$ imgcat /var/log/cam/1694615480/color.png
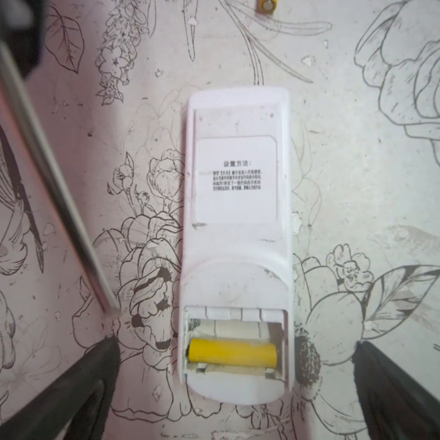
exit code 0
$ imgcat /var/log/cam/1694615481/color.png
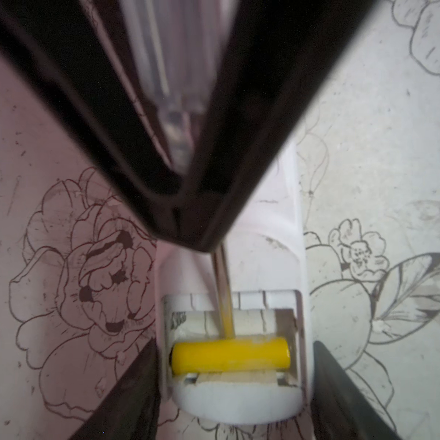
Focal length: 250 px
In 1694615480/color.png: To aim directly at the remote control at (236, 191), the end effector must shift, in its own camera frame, up.
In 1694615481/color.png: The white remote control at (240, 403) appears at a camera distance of 0.08 metres.
